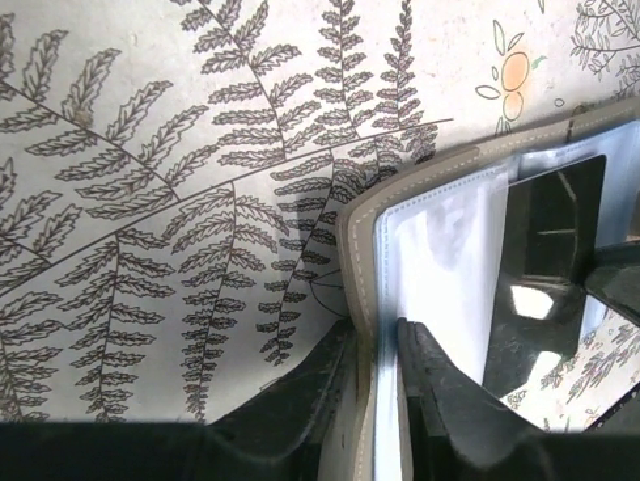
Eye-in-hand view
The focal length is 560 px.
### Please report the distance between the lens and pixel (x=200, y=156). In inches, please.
I'd say 4.4 in.

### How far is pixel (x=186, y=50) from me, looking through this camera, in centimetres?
Roughly 10.4 cm from the viewpoint.

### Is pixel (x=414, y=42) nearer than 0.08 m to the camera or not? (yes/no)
No.

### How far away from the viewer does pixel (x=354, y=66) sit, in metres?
Pixel (x=354, y=66) sits about 0.126 m away.

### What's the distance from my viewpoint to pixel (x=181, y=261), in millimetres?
116 mm from the camera.

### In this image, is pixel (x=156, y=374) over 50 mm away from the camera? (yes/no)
Yes.

